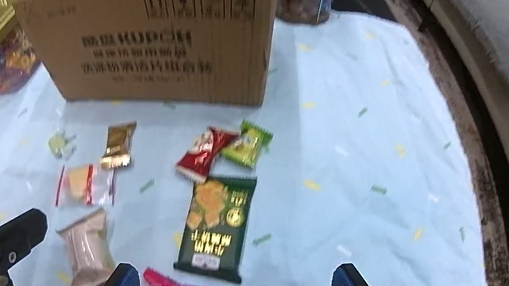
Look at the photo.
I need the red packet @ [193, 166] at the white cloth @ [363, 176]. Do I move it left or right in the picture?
Right.
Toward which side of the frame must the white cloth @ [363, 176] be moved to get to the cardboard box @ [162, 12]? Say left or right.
Left.
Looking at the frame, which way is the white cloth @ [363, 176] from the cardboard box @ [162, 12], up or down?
Down.
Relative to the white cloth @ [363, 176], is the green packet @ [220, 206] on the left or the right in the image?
Left.
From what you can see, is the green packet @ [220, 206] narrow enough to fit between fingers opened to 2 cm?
No.
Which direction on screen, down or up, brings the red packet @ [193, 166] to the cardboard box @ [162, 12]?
Up.
